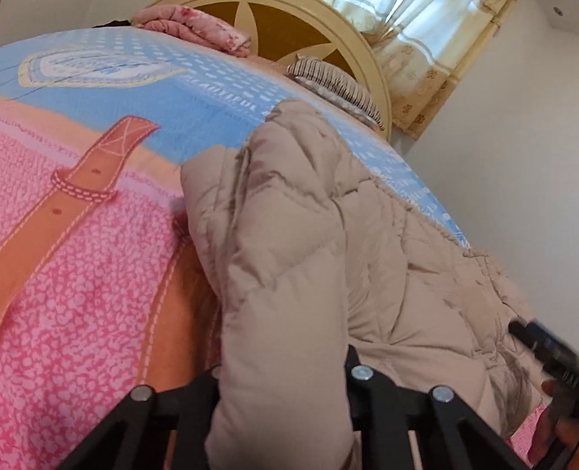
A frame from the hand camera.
Of the point at [485, 105] and the point at [188, 277], nearest the camera position is the point at [188, 277].
Between the point at [188, 277] and the point at [371, 39], the distance is 1.85 m.
Along the camera's viewing axis, the point at [411, 364] is 0.14 m out.
